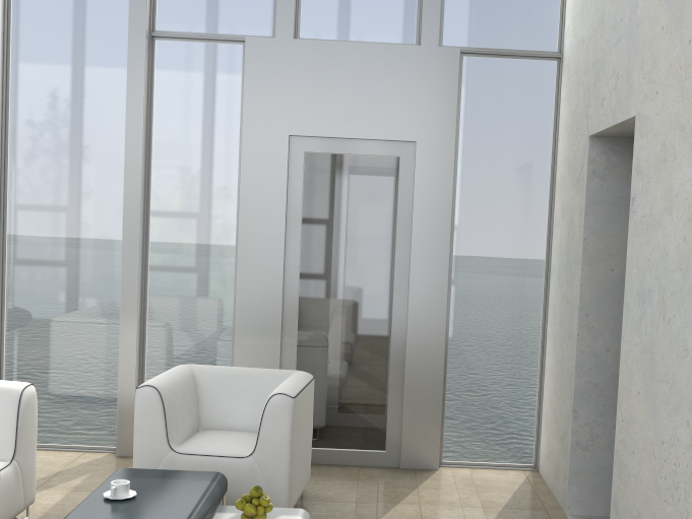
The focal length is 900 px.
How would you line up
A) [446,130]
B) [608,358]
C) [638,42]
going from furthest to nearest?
[446,130]
[608,358]
[638,42]

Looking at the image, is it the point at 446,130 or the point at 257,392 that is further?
the point at 446,130

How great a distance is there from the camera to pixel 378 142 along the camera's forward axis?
5730 mm

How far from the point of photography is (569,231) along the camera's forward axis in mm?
5237

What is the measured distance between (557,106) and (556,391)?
183cm

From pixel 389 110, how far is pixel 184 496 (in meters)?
2.88

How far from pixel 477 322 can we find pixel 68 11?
10.7 ft

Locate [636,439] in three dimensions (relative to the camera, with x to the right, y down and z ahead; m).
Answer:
(1.21, 0.75, 3.67)

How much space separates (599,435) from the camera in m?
4.91

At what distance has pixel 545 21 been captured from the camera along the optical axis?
227 inches

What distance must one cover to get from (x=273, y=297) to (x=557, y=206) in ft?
6.20

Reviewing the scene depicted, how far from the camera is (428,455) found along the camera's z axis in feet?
18.9

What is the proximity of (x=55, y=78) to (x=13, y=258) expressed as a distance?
118 cm

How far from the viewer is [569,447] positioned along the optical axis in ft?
16.2

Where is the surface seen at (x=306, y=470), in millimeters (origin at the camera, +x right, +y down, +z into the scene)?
(-218, 1168, 4969)

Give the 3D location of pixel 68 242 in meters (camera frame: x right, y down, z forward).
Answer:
(-1.78, -0.11, 5.93)

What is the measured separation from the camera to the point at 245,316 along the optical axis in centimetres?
579

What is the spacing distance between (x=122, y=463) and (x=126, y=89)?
2.34m

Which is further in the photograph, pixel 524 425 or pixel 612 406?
pixel 524 425

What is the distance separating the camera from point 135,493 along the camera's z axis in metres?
3.77

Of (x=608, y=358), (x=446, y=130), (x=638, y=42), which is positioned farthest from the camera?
(x=446, y=130)

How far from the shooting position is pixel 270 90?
226 inches

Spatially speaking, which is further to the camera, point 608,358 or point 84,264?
point 84,264
